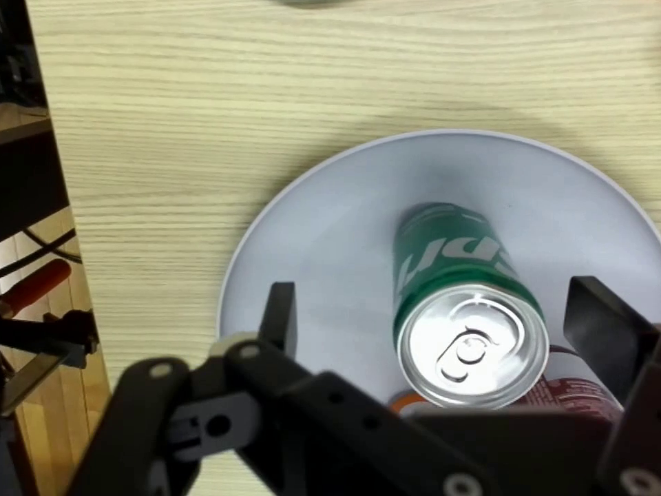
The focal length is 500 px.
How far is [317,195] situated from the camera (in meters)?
0.270

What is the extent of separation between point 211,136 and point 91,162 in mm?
73

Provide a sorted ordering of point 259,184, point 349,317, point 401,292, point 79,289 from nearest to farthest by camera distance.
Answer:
point 401,292 < point 259,184 < point 349,317 < point 79,289

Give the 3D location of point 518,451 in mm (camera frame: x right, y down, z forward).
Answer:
(31, 34, 84)

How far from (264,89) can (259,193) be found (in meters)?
0.056

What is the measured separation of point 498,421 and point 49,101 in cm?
28.3

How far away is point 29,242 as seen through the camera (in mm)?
1142

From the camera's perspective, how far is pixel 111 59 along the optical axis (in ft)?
0.865

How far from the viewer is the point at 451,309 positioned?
0.179 metres

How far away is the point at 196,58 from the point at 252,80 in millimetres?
30

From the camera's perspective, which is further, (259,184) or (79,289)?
(79,289)

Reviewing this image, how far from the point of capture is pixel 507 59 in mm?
245

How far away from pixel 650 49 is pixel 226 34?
0.206 m

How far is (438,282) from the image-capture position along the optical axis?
0.597 ft

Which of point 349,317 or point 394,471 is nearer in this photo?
point 394,471

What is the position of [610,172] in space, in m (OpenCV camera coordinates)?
(0.146, -0.039, 0.260)

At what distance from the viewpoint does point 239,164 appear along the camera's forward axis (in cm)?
27.8

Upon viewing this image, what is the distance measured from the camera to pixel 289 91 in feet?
0.856

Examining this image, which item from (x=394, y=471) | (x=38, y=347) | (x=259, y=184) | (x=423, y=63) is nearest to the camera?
(x=394, y=471)

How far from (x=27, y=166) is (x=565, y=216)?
1.486 ft

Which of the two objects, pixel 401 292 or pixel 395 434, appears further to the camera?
pixel 401 292

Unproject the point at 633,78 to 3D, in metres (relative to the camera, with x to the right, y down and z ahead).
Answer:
(0.148, -0.083, 0.242)

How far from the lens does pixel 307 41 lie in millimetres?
251
